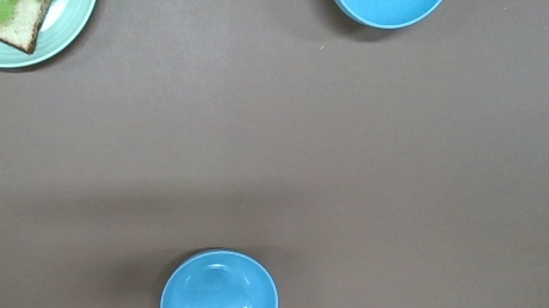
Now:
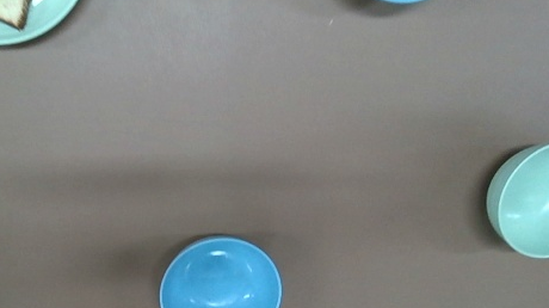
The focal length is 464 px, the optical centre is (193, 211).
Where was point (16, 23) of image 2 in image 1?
[26, 47]
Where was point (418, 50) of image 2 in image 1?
[405, 73]
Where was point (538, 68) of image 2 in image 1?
[519, 89]
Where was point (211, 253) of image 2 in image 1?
[210, 266]
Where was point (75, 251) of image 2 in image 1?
[79, 264]
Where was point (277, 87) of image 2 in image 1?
[272, 107]
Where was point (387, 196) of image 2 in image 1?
[379, 211]
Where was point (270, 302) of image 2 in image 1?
out of view
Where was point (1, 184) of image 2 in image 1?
[9, 199]
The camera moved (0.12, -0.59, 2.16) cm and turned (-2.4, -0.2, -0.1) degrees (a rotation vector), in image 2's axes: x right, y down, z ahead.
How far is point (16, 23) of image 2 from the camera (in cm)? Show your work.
Same point in image 1: (26, 47)
Lens distortion: small
Corrected for the turn = (26, 47) rotated by (2.4, 0.2, 0.1) degrees = (25, 25)
Shift in x = 25 - 16 = 9 px, too small to triangulate
Depth by eye: about 45.0 cm
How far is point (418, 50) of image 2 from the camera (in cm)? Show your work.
Same point in image 1: (405, 73)
Lens distortion: small
Corrected for the turn = (405, 73) rotated by (2.4, 0.2, 0.1) degrees = (410, 52)
Shift in x = 410 - 418 = -8 px, too small to triangulate
Depth by eye: about 49.9 cm
